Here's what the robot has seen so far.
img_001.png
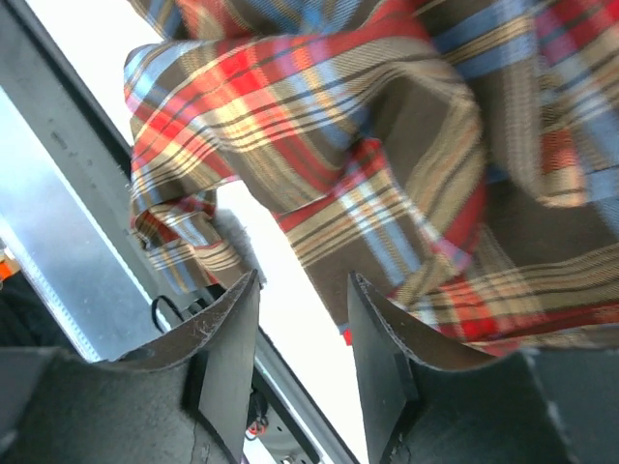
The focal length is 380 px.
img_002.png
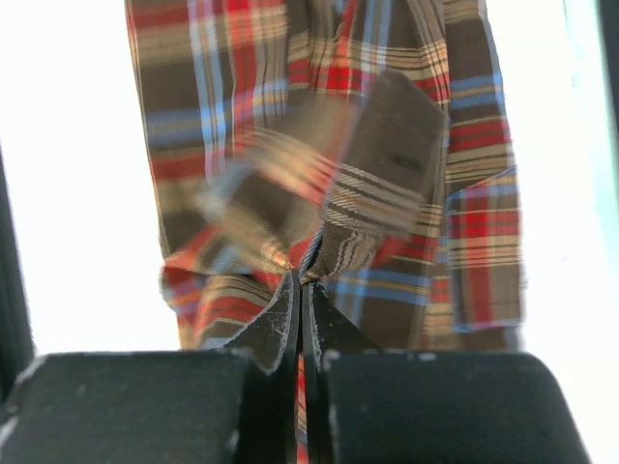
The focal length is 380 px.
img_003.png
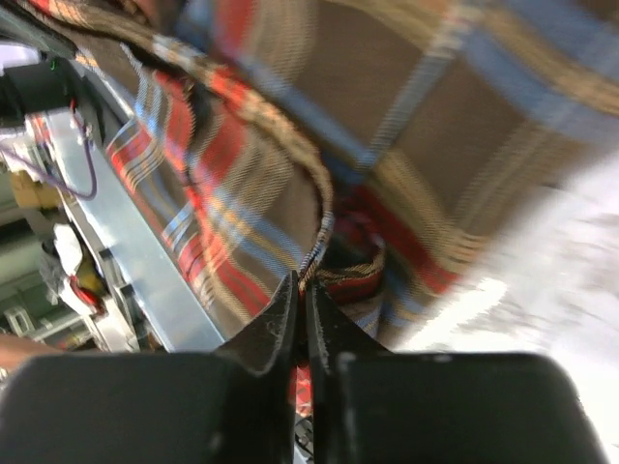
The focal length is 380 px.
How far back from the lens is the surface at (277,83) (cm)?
15cm
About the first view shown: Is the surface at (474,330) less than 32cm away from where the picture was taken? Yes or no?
Yes
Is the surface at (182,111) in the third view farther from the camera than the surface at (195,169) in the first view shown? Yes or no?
No
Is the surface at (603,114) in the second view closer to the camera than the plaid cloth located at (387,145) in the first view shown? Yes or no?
No
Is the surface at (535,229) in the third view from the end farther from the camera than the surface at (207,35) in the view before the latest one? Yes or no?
No
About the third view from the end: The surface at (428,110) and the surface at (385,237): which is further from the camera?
The surface at (385,237)
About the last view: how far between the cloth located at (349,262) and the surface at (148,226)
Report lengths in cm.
42cm
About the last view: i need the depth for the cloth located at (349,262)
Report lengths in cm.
15cm
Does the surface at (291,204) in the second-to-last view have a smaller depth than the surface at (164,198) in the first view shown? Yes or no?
Yes
